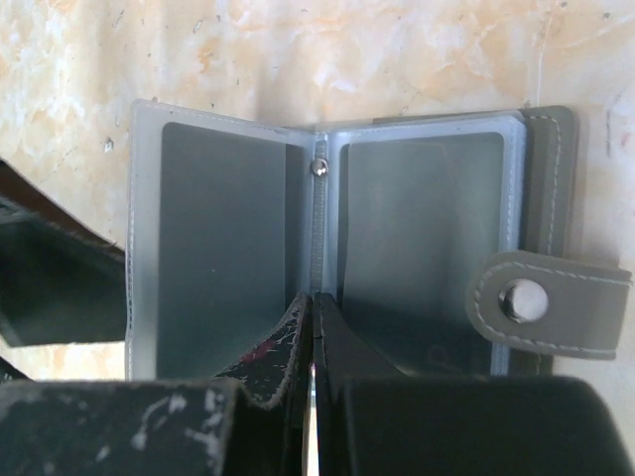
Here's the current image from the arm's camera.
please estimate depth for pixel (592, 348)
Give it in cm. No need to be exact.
9 cm
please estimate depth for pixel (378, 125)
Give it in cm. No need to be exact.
14 cm
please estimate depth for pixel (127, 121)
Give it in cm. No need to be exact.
22 cm
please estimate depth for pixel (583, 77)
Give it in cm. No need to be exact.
11 cm
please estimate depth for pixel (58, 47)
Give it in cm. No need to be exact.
26 cm
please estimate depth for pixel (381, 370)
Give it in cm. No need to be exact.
8 cm
